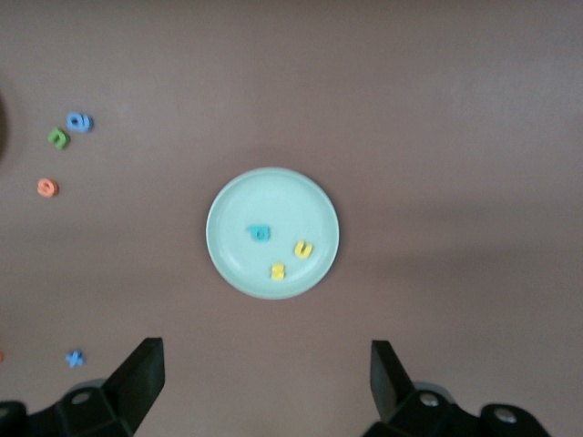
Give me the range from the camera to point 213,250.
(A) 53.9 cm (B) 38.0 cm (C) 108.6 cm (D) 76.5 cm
A
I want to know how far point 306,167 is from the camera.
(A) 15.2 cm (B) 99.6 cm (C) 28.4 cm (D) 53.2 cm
D
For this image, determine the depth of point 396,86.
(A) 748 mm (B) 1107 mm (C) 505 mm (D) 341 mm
C
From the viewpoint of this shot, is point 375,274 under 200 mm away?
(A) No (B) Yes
A
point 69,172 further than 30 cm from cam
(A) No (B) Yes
B
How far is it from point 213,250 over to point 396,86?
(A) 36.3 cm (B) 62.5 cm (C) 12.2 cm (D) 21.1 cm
A
